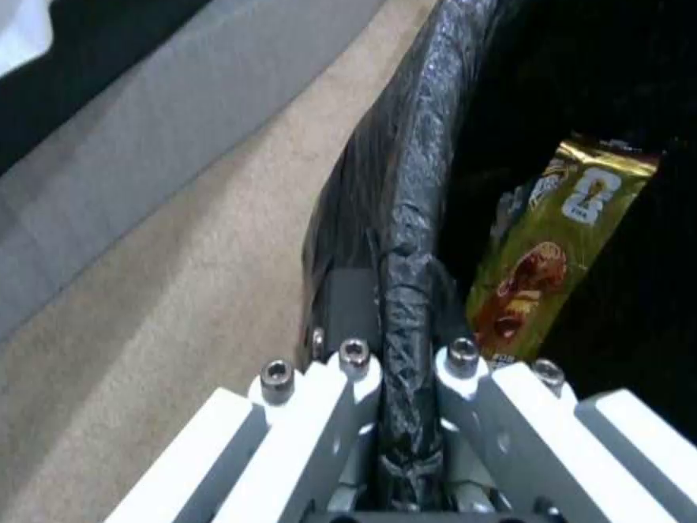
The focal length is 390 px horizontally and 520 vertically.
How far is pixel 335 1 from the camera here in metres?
0.700

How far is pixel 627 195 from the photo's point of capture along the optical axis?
0.214m

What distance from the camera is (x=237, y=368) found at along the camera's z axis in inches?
18.72

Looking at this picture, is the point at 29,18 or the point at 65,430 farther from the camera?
the point at 65,430

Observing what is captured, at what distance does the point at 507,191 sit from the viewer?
0.807 feet

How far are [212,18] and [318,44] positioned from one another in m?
0.258

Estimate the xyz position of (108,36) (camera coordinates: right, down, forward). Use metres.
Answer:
(-0.233, -0.164, 0.369)

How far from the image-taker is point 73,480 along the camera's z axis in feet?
1.307

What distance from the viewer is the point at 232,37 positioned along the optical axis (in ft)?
1.748

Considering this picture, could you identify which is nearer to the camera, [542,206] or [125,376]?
[542,206]

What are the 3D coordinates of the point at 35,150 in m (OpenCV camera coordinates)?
(-0.313, -0.083, 0.381)

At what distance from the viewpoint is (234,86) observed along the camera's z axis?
1.895ft

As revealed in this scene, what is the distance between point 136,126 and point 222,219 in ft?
0.498

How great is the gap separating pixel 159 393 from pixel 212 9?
369mm

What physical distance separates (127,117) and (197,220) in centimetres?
15.0

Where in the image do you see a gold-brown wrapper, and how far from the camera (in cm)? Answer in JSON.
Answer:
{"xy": [557, 245], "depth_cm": 23.6}

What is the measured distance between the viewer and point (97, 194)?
46.8 centimetres

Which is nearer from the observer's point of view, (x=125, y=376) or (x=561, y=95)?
(x=561, y=95)
